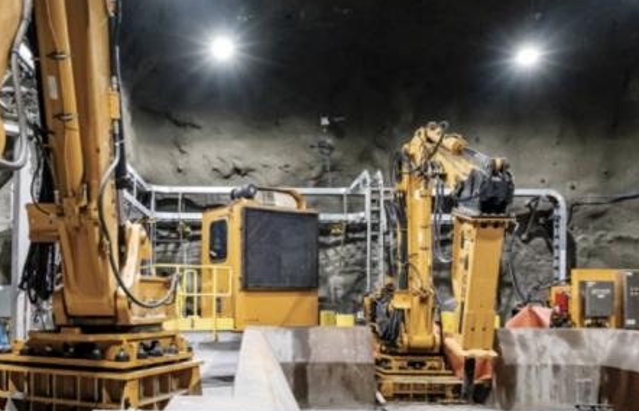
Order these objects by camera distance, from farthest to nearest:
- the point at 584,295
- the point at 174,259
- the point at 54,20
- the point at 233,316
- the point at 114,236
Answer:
the point at 174,259 → the point at 584,295 → the point at 233,316 → the point at 114,236 → the point at 54,20

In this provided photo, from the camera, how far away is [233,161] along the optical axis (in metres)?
14.0

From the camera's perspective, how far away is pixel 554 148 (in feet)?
47.6

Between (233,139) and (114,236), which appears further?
(233,139)

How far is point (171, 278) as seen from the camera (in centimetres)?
426

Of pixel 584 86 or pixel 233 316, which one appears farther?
pixel 584 86

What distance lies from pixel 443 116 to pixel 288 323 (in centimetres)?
792

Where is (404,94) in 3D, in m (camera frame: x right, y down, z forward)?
(2.16, -2.91, 14.71)

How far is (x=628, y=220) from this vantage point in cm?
1399

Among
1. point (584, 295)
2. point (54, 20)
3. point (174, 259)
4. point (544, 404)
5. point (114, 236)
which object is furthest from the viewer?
point (174, 259)

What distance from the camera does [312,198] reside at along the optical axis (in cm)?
1360

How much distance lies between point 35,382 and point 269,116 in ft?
37.5

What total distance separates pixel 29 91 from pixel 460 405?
6709 millimetres

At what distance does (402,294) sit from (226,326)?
261cm

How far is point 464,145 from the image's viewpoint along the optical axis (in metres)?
7.73

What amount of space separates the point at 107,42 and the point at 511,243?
480 inches

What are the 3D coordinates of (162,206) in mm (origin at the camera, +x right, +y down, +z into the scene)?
(-3727, 17, 12772)

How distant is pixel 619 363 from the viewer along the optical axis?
636 cm

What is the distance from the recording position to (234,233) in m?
8.66

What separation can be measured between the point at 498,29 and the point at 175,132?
8.51 m

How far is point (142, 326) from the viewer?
367cm

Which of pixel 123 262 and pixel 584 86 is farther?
pixel 584 86

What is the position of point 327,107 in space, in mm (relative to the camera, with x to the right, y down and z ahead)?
(174, -2569, 14519)
